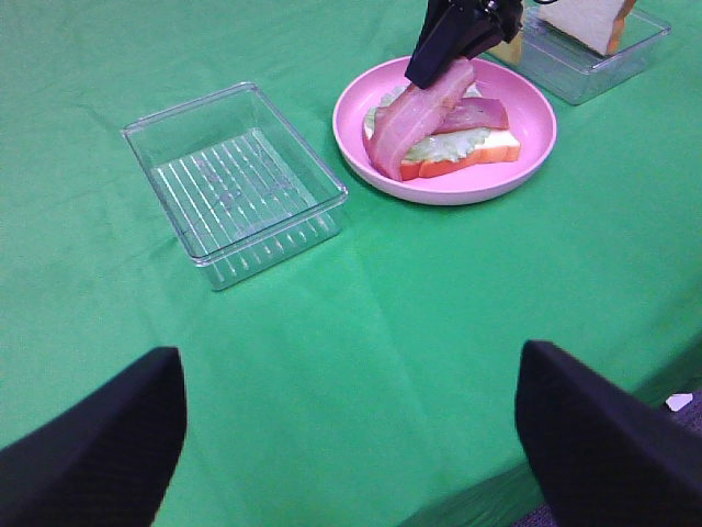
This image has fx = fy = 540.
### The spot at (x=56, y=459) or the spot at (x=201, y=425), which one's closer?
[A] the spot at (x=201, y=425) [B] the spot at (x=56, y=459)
B

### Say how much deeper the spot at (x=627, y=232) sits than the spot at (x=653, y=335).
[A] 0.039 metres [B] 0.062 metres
B

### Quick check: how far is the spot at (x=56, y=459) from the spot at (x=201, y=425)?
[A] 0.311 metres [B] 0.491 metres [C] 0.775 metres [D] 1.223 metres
A

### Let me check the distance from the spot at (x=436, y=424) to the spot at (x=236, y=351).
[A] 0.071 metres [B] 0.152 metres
B

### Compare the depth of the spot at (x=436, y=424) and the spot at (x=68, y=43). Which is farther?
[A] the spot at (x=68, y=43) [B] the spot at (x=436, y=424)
A

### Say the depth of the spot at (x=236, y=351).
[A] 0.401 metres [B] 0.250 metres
A

